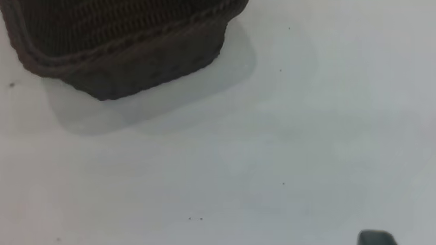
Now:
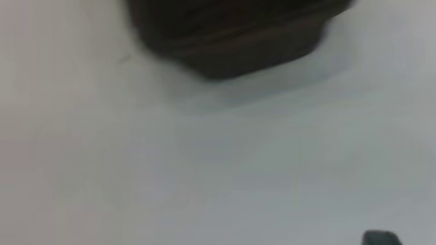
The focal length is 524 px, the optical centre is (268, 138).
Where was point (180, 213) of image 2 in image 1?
[81, 240]
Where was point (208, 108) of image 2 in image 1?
[106, 127]
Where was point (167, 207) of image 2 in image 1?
[67, 235]
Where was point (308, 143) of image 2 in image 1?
[214, 153]
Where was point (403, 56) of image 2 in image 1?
[301, 61]
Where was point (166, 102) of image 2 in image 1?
[60, 125]
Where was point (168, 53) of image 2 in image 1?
[51, 70]
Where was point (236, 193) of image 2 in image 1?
[141, 212]
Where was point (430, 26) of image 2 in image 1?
[324, 30]
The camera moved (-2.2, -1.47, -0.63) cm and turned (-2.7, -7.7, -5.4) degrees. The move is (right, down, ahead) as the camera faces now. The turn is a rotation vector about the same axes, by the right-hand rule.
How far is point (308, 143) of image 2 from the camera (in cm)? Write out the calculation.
In image 1: (214, 153)
Lens distortion: small
With the camera's turn undone = (214, 153) rotated by (2.7, 7.7, 5.4) degrees = (285, 126)
Parallax in x = 285 − 308 = -23 px
Pixels from centre = 285 − 268 = 17 px
Depth = (focal length × move right − pixels from centre × move ahead) ÷ parallax = (524 × (-2.2) − 17 × (-0.63)) ÷ (-23) = (-1152.8 − (-10.71)) ÷ (-23) = -1142.09 ÷ (-23) = 49.7 cm
